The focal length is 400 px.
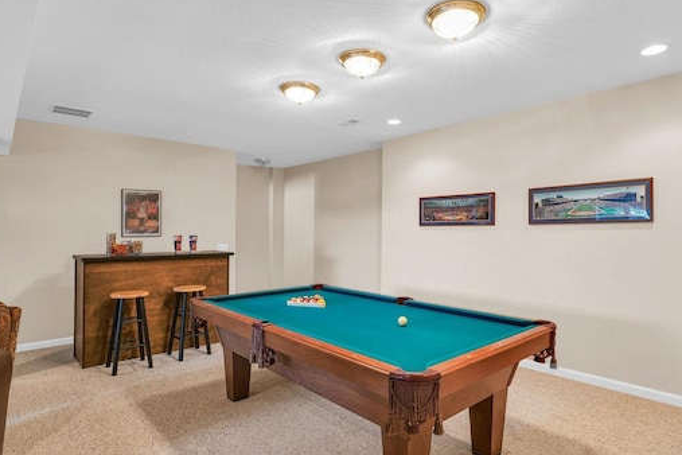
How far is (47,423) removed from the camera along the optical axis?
2.88 metres

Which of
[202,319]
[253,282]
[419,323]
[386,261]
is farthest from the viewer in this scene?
[253,282]

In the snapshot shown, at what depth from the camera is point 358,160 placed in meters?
6.23

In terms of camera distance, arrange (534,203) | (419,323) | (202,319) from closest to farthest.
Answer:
(419,323), (202,319), (534,203)

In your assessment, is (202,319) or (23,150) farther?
(23,150)

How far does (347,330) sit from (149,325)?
9.50 feet

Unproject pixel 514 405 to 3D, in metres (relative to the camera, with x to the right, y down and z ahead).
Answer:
(1.34, 1.37, 2.97)

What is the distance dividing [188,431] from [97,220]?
329cm

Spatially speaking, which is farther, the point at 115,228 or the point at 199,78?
the point at 115,228

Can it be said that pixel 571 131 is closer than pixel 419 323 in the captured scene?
No

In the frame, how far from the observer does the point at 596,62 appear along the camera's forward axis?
2.74 meters

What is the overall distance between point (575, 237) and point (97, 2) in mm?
3855

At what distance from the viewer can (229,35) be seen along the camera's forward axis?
256cm

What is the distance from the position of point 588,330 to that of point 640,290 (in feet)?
1.86

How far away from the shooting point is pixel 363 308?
2969 millimetres

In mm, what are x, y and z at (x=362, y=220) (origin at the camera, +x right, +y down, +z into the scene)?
(351, -115, 6135)

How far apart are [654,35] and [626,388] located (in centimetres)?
268

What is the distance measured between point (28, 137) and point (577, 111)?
5.63 meters

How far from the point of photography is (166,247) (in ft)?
18.0

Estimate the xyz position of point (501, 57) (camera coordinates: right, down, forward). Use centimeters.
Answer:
(113, -120, 272)

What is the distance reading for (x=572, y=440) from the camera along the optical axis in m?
2.43

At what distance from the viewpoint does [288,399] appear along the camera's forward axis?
3183 millimetres

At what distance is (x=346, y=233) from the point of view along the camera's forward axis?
253 inches
